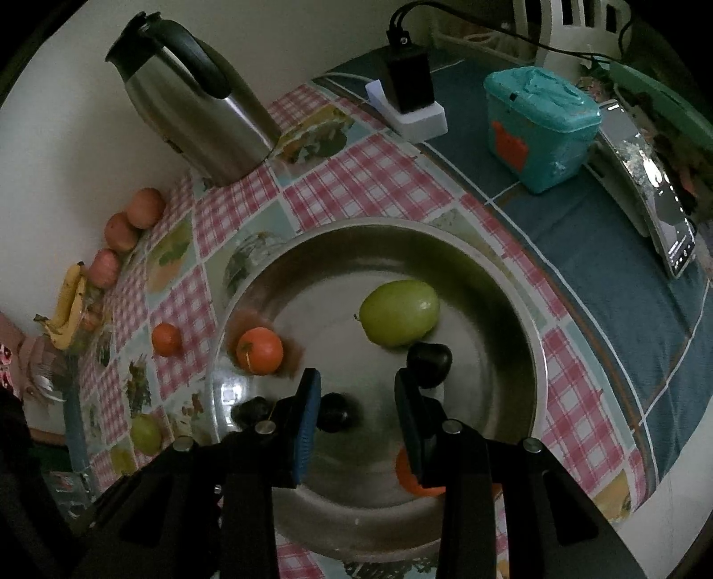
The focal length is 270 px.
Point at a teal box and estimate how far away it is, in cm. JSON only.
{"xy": [543, 125], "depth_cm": 11.5}
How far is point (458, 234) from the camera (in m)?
0.19
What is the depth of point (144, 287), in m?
0.32
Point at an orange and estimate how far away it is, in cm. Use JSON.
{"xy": [258, 350], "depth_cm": 18.4}
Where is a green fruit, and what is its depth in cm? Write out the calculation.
Location: (399, 312)
Endpoints: (363, 328), (437, 296)
Size in pixels = √((437 - 363)² + (328 - 296)²) = 81 px
True size ≈ 4.8 cm
Distance = focal length · true size / size in pixels = 270 · 4.8 / 81 = 16.0 cm
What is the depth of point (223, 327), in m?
0.20
